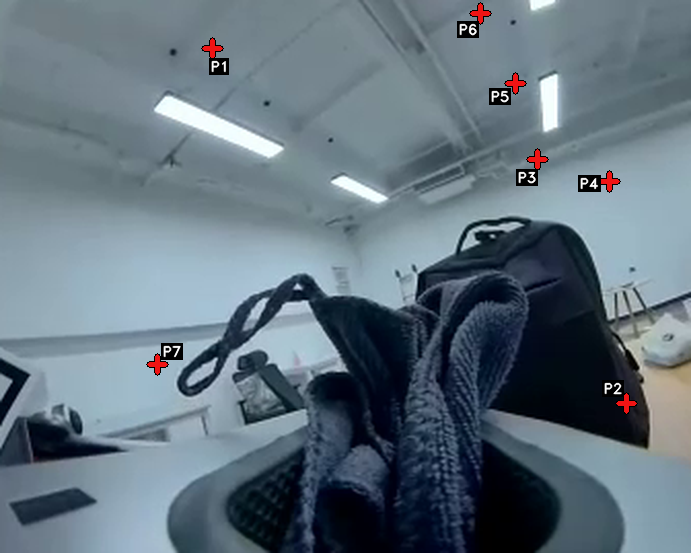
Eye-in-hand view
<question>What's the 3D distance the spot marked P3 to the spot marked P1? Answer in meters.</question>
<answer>4.41 m</answer>
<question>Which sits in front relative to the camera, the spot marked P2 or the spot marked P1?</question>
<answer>The spot marked P2</answer>
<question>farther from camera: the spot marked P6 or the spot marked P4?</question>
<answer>The spot marked P4</answer>
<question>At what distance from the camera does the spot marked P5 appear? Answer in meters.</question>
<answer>3.35 m</answer>
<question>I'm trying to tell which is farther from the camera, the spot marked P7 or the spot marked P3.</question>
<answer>The spot marked P3</answer>
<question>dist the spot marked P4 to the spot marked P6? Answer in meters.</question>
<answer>3.22 m</answer>
